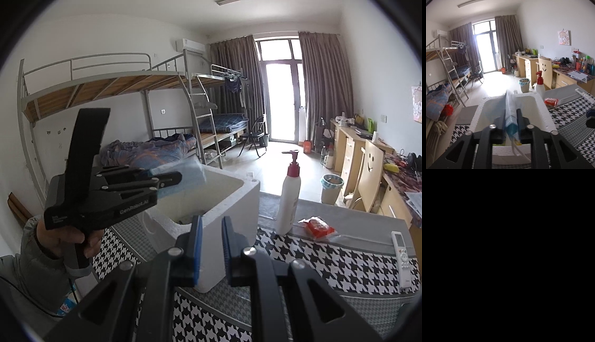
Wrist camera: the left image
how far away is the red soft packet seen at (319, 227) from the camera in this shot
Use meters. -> About 0.307 m.
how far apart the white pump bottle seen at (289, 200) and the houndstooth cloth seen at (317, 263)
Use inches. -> About 6.1 in.
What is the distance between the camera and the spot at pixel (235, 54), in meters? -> About 3.021 m.
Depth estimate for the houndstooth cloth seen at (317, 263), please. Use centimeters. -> About 25.0 cm.
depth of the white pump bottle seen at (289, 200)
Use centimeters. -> About 30.1 cm.
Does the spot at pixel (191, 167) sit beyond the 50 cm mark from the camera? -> No.
